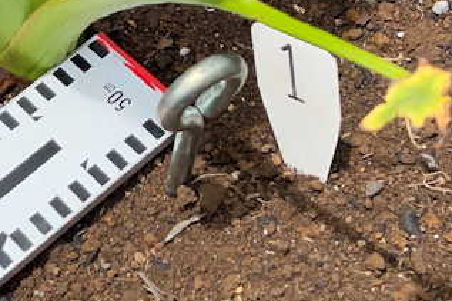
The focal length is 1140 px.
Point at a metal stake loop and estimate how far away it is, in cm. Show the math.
Position in the image: (197, 107)
Edge pixels: (166, 191), (224, 53)
Apparent size = √((224 − 166)² + (191 − 53)²) = 150 px
True size ≈ 6.2 cm
Depth = focal length × true size ÷ apparent size = 1140 × 6.2 ÷ 150 = 47.1 cm
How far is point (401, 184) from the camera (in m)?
0.550
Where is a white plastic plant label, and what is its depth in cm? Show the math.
Position in the image: (298, 99)
Edge pixels: (274, 29), (324, 181)
Apparent size = √((324 − 274)² + (181 − 29)²) = 160 px
True size ≈ 6.7 cm
Depth = focal length × true size ÷ apparent size = 1140 × 6.7 ÷ 160 = 47.7 cm
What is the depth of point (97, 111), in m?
0.577
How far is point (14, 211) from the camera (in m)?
0.552
